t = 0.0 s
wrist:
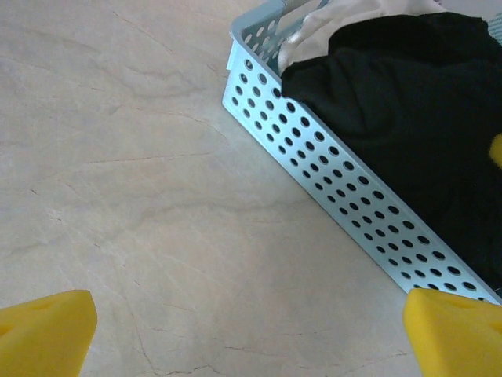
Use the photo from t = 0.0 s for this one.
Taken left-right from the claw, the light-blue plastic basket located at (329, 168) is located 6 cm right.
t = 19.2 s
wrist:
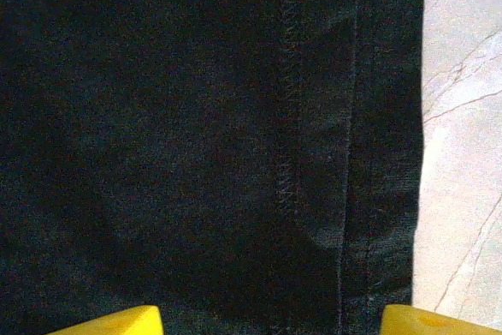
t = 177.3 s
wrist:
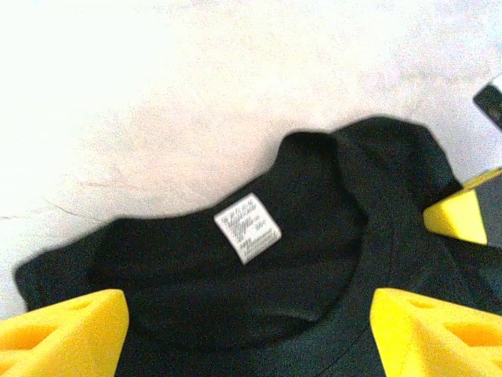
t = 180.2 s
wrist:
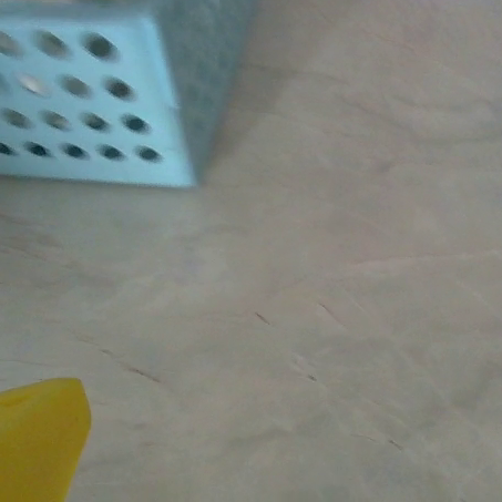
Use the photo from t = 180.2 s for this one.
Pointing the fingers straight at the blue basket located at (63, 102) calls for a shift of 8 cm left and 5 cm up.
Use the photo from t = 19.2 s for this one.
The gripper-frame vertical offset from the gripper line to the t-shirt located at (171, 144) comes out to 4 cm up.
